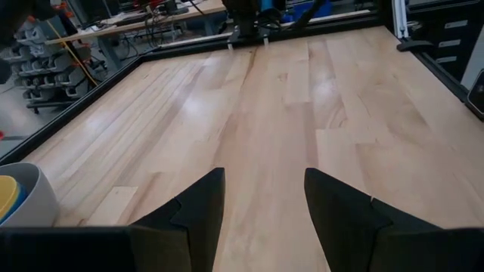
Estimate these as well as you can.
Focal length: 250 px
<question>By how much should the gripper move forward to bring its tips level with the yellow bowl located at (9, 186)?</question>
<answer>Looks like 15.7 cm.</answer>
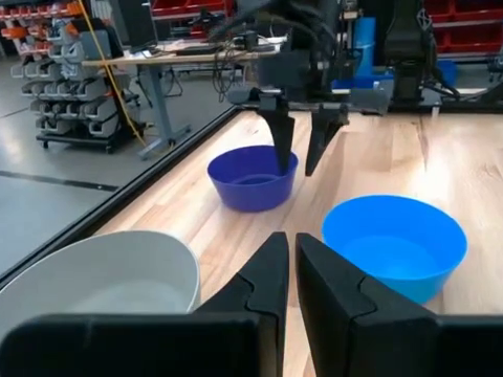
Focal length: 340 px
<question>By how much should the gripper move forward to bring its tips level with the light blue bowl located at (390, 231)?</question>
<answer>Looks like 22.8 cm.</answer>
